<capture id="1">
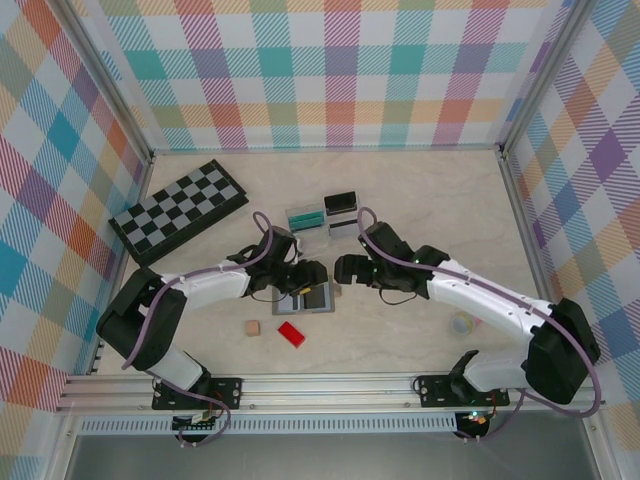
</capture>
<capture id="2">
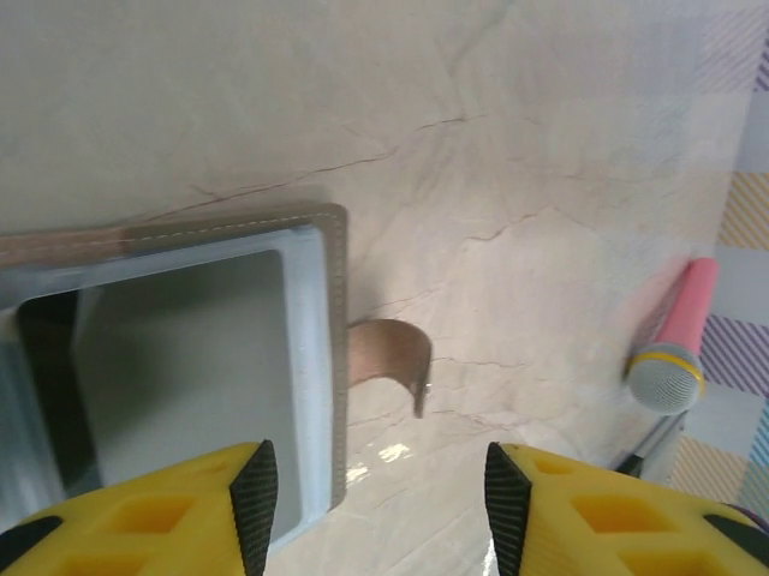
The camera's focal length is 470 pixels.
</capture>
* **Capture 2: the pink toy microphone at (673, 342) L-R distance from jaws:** 235mm to the right
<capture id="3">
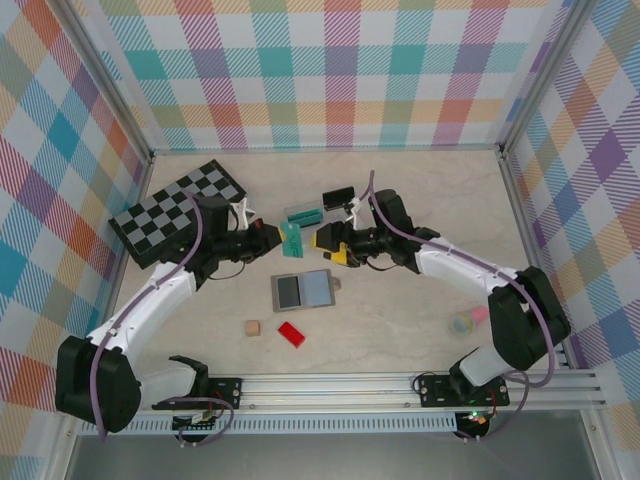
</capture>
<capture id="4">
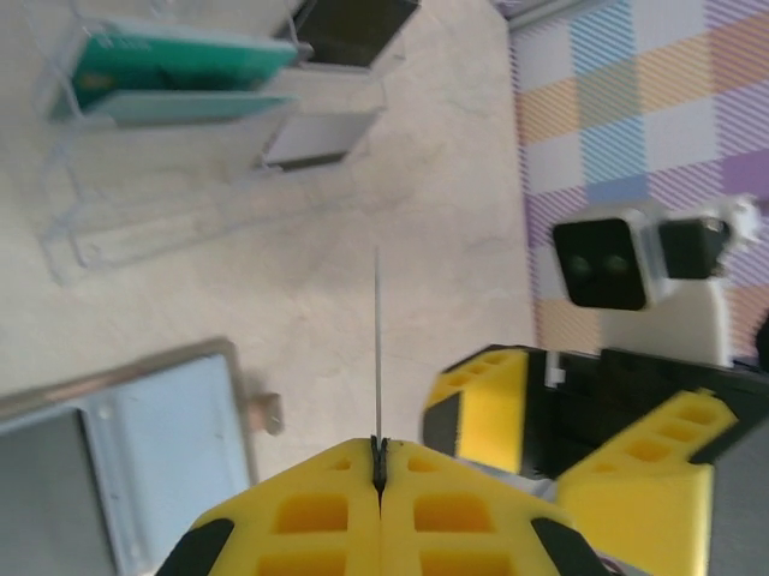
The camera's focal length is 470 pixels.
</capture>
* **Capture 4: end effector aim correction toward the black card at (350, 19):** 14mm to the left and 92mm up
